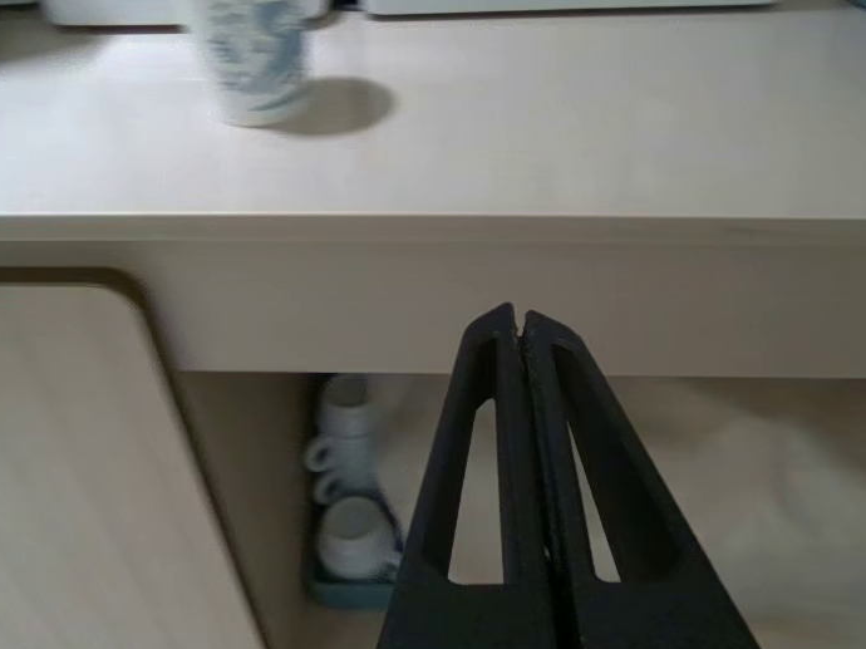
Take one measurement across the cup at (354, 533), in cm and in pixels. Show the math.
Physical size ≈ 7.6 cm
Endpoints: (349, 497), (362, 580)
Size in the image = √((362 - 349)² + (580 - 497)²) = 84 px
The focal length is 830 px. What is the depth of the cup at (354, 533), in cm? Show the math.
Distance from the camera = focal length · physical size / size in the image = 830 · 7.6 / 84 = 75.1 cm
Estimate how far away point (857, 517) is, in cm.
65.8
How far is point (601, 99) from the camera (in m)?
0.455
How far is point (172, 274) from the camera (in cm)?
40.8
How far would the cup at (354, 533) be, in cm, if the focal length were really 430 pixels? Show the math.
Distance from the camera = focal length · physical size / size in the image = 430 · 7.6 / 84 = 38.9 cm
